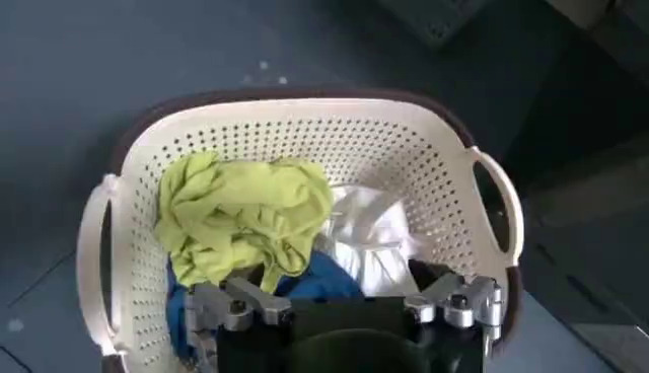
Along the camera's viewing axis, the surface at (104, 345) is 23 centimetres out.
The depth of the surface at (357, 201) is 51 centimetres.
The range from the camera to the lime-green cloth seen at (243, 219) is 39 centimetres.
